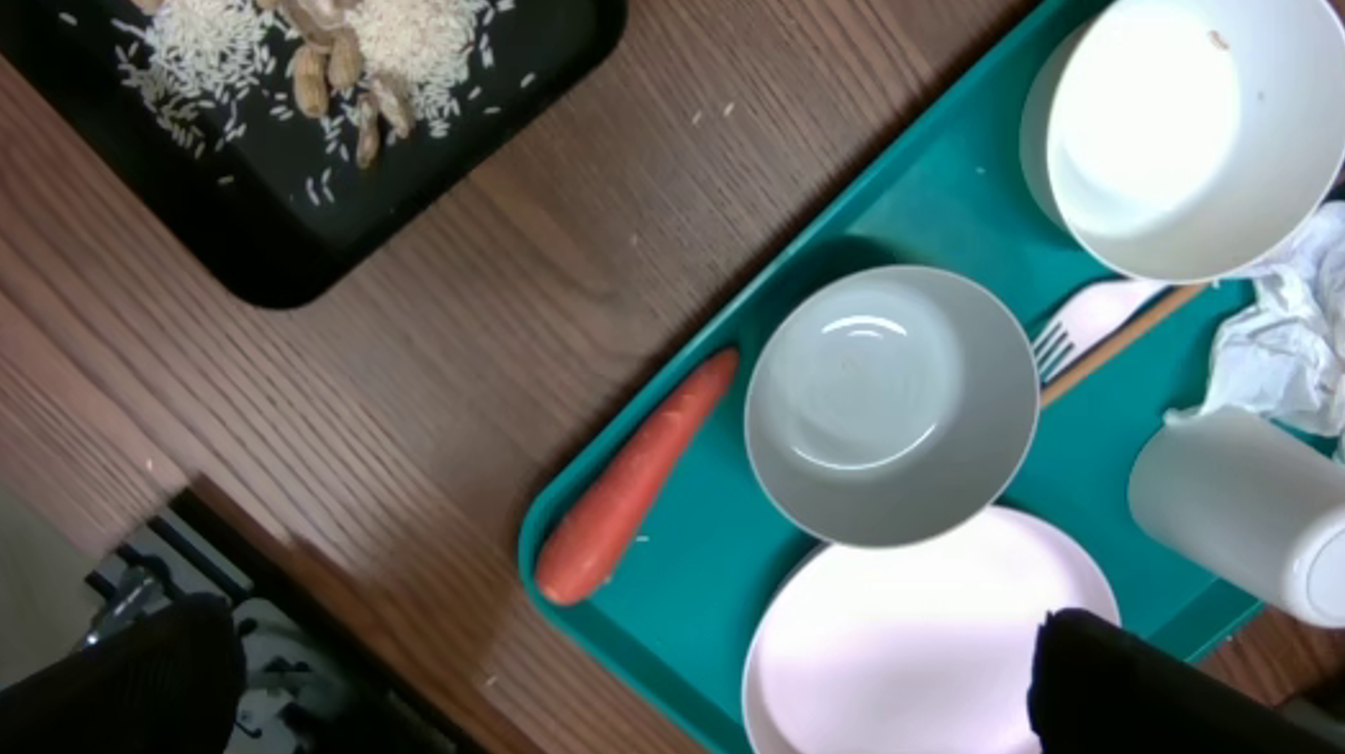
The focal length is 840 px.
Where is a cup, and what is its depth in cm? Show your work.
Position in the image: (1243, 498)
Edges: (1238, 584), (1315, 451)
Size in pixels = √((1315 − 1238)² + (584 − 451)²) = 154 px
Real size ≈ 6.5 cm
Distance from the camera = focal length × real size ÷ size in pixels = 840 × 6.5 ÷ 154 = 35.5 cm
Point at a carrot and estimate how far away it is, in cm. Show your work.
Position in the image: (594, 534)
Edges: (549, 601), (713, 355)
Size in pixels = √((713 − 549)² + (601 − 355)²) = 296 px
Real size ≈ 12.8 cm
Distance from the camera = focal length × real size ÷ size in pixels = 840 × 12.8 ÷ 296 = 36.3 cm
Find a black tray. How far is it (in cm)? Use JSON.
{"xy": [281, 244], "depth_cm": 34.5}
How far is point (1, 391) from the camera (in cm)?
35.5
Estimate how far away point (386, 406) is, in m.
0.369
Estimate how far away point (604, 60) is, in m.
0.336
